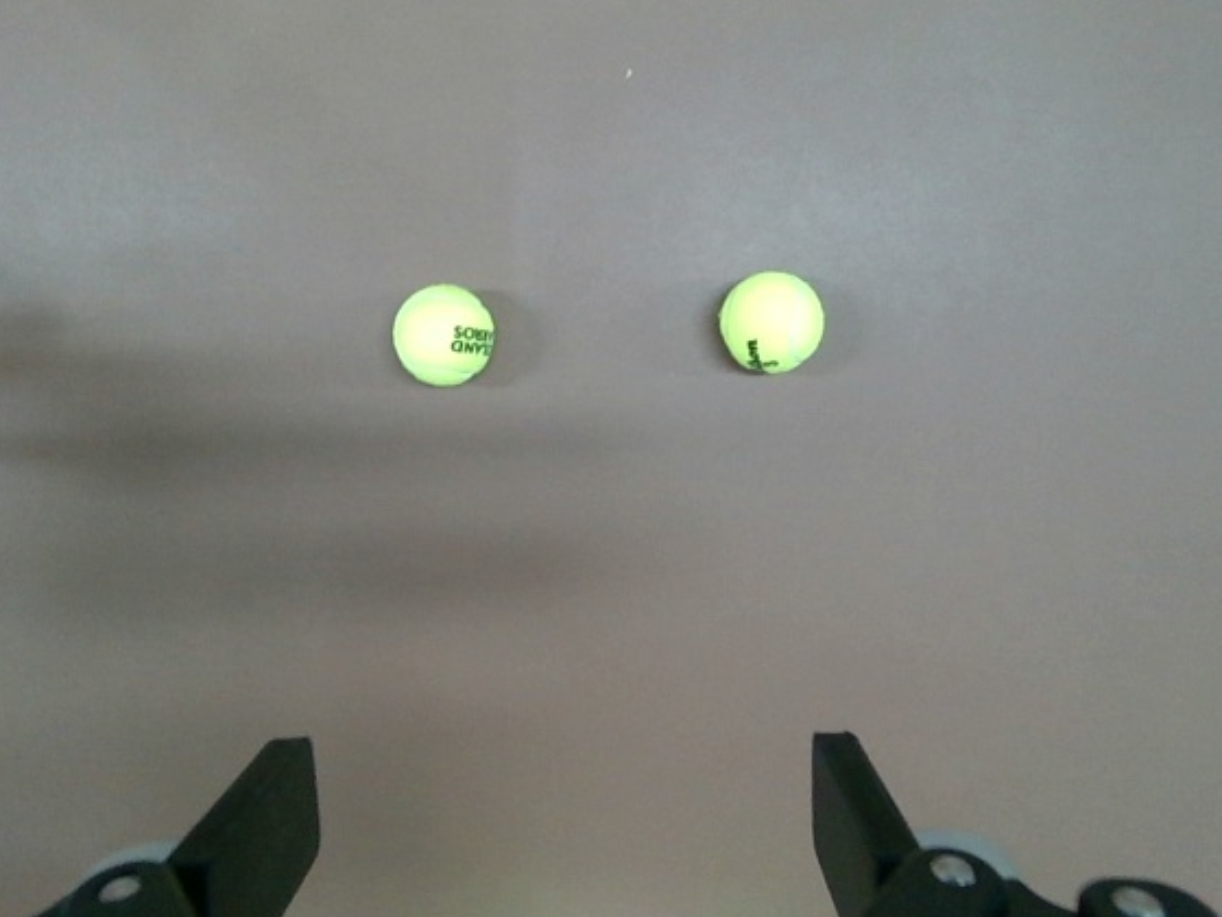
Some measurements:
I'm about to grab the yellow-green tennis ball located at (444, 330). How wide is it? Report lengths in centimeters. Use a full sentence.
The span of the yellow-green tennis ball located at (444, 330) from edge to edge is 6.5 centimeters.

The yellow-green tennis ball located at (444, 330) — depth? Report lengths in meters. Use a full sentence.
The camera is separated from the yellow-green tennis ball located at (444, 330) by 0.542 meters.

